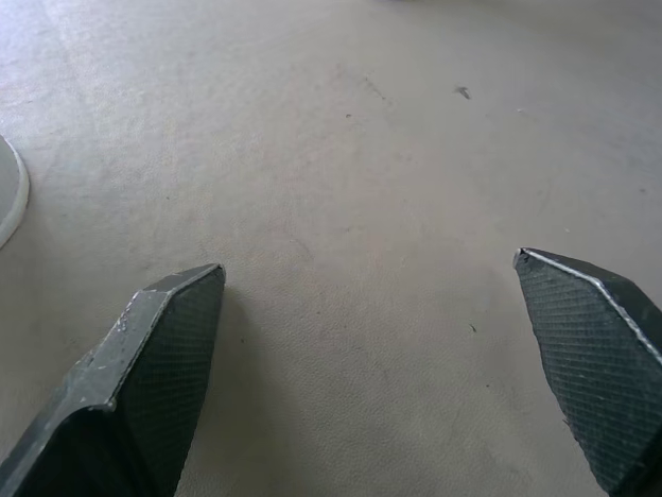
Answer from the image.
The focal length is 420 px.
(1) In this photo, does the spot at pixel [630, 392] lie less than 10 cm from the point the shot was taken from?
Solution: Yes
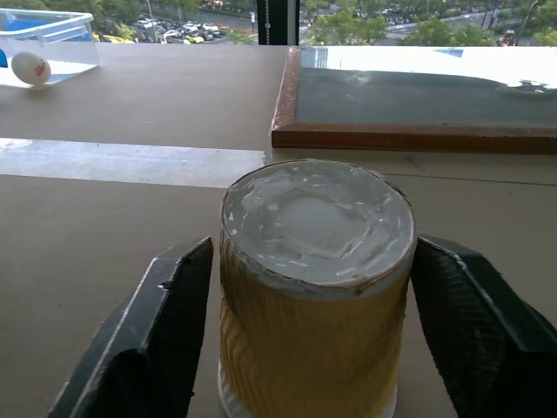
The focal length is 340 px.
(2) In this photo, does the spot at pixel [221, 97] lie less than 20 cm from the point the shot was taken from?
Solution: No
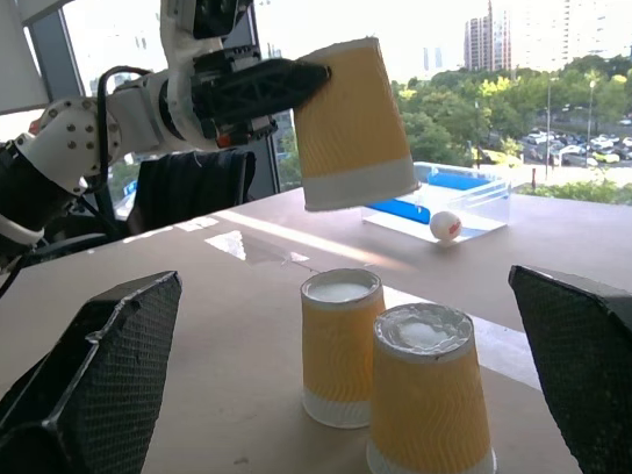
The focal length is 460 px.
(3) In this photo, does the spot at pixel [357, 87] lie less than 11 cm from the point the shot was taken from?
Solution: No
